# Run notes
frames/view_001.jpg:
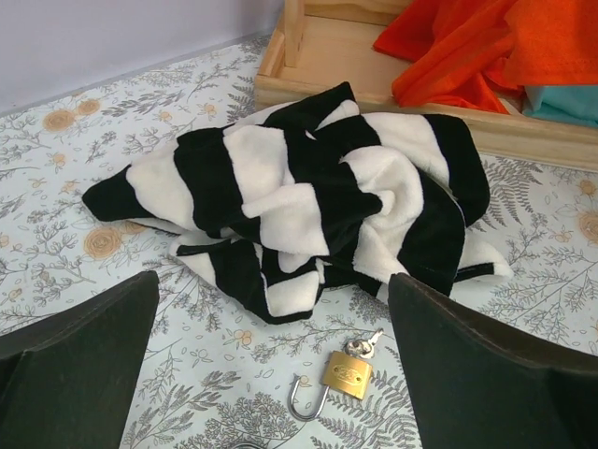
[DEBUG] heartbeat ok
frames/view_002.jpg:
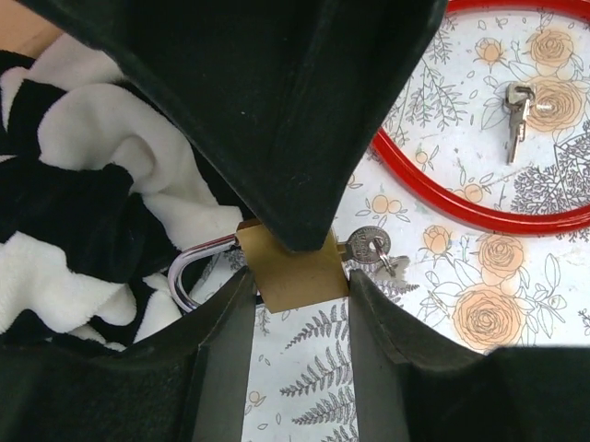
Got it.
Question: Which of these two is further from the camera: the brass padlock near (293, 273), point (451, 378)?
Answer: The brass padlock near (293, 273).

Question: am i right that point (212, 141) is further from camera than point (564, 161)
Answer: No.

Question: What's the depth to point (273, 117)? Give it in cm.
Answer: 9.2 cm.

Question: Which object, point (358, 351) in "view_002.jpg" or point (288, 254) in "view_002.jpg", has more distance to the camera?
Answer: Point (288, 254) in "view_002.jpg".

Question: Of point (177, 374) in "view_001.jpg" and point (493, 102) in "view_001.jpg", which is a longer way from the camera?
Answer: Point (493, 102) in "view_001.jpg".

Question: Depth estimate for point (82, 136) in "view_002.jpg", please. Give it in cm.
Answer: 22.5 cm.

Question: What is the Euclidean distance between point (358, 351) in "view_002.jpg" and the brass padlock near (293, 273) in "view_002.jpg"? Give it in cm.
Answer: 3.6 cm.

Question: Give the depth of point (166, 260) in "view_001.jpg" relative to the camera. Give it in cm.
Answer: 40.7 cm.

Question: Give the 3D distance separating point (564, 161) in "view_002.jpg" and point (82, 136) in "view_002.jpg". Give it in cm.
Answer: 29.1 cm.

